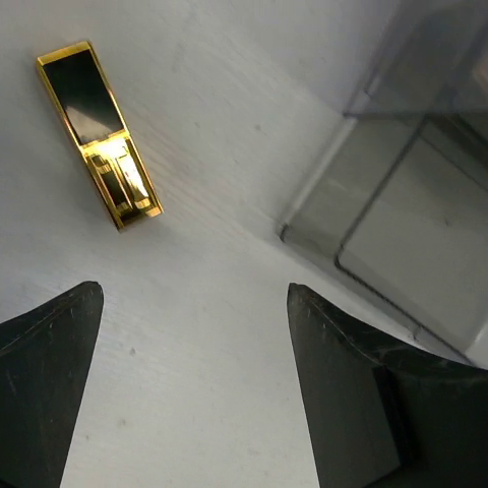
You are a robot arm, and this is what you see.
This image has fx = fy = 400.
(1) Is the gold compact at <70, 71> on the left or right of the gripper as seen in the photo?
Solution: left
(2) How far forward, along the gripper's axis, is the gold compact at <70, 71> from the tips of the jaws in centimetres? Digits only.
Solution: 6.9
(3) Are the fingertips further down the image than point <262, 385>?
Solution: no
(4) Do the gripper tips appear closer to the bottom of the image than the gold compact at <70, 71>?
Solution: yes
